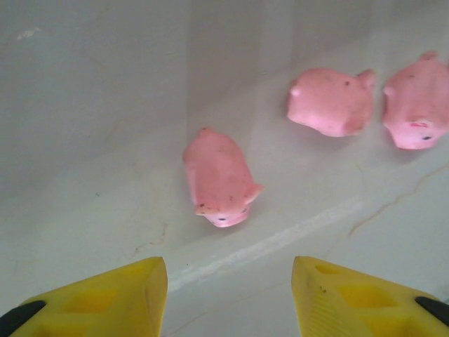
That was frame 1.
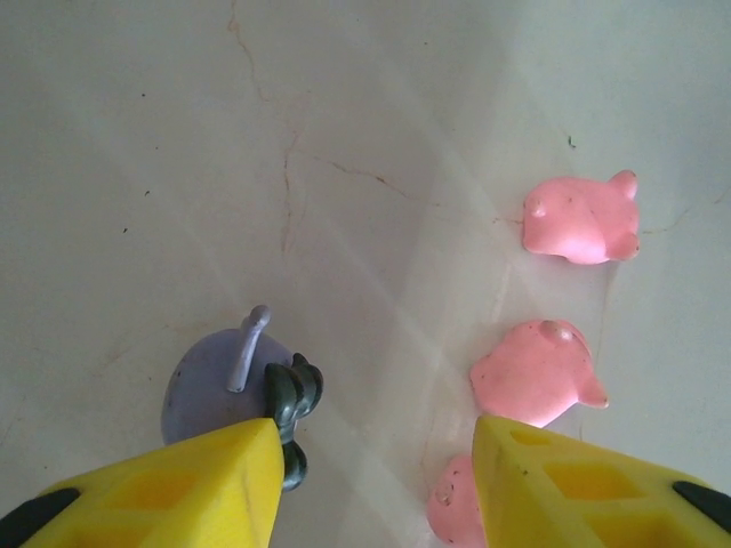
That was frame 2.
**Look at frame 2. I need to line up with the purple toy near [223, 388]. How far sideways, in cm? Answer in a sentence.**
The horizontal offset in the image from the tool tip to the purple toy near [223, 388] is 3.3cm left.

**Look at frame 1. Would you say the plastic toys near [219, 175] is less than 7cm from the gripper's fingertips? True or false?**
True

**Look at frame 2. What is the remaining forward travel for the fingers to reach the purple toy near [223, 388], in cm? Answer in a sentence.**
The remaining forward travel before the fingers are even with the purple toy near [223, 388] is 0.8cm.

